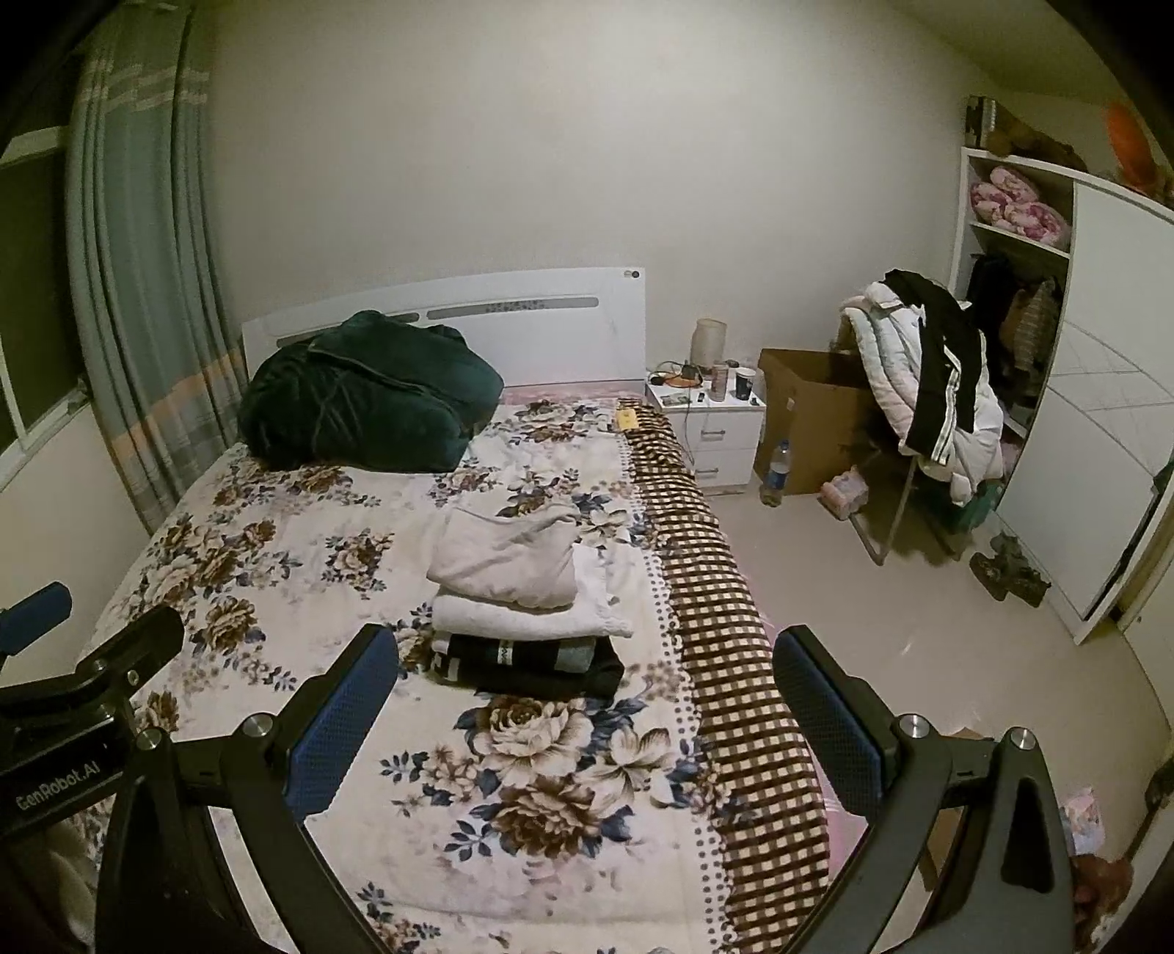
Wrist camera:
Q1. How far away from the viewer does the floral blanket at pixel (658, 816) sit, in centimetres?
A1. Approx. 51.5cm.

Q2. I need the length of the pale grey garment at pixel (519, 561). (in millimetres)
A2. Approx. 208mm.

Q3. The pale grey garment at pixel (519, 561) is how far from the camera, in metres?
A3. Approx. 0.655m.

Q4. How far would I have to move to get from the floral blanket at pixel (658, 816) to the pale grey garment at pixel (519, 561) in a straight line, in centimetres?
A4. Approx. 43.1cm.

